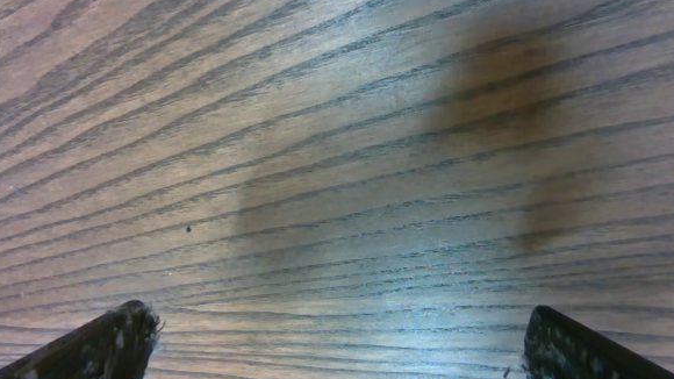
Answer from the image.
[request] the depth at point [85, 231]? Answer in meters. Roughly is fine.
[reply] 0.16 meters
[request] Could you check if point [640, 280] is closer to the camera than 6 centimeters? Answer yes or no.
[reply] no
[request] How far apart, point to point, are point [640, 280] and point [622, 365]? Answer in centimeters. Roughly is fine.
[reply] 6 centimeters
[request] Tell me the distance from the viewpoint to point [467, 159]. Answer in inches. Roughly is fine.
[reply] 4 inches
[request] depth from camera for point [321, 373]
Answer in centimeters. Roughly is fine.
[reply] 15 centimeters
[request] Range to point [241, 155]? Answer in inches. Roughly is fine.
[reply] 5 inches
